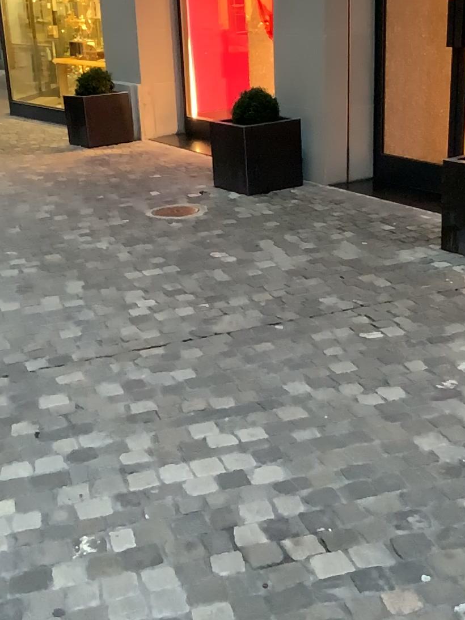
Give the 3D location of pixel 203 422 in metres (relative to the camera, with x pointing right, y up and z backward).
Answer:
(-0.10, -0.38, -3.04)

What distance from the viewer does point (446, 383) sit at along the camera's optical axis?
3.23 m

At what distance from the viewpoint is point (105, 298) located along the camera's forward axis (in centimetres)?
440

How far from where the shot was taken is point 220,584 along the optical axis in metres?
2.18

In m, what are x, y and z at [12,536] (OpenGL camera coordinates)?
(-0.59, -0.61, -2.44)

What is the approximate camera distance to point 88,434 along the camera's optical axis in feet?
9.85

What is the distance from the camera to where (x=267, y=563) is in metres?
2.26

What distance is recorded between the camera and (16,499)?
2.63 m

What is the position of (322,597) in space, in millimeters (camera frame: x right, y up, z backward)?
(211, -669, -2108)

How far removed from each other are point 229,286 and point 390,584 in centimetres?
251

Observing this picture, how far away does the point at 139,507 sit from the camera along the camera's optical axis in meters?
2.54

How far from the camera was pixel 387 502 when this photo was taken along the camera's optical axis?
2489 millimetres

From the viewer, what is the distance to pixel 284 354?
3602 mm
